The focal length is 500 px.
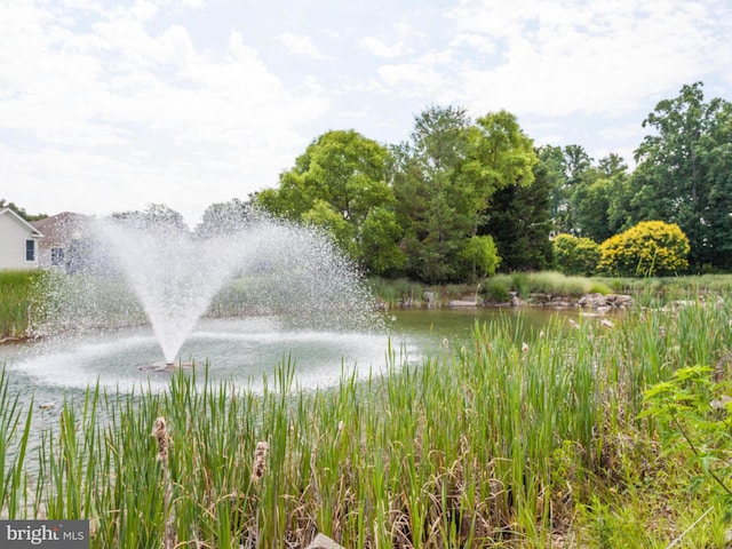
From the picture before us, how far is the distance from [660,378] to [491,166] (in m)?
24.7

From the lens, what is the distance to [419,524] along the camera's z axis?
223 cm

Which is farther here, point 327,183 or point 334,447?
point 327,183

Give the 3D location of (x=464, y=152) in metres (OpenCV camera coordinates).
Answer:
(4.99, -6.14, 25.27)

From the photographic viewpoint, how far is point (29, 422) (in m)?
1.74

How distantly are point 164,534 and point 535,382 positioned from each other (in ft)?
6.94

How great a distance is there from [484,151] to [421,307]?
11.1 meters

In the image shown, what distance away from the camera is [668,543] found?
207cm

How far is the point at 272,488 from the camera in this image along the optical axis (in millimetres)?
2273

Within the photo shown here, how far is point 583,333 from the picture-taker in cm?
380

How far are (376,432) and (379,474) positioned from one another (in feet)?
1.79

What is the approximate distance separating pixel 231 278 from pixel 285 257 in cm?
220

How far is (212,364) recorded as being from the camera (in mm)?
8070

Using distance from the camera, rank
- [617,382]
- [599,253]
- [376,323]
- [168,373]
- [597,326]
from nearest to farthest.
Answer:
1. [617,382]
2. [597,326]
3. [168,373]
4. [376,323]
5. [599,253]

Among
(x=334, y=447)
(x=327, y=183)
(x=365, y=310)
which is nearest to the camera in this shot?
(x=334, y=447)

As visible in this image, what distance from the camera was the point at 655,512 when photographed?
8.64ft

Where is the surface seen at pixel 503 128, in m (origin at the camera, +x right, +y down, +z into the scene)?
(7.63, -8.08, 27.75)

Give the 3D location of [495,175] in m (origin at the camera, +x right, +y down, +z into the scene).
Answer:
(6.31, -4.81, 24.34)

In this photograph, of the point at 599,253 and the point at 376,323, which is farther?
the point at 599,253

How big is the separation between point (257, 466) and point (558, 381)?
2276mm

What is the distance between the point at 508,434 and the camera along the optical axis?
2900 mm

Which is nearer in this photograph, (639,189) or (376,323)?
(376,323)

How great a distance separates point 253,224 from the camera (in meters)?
16.4
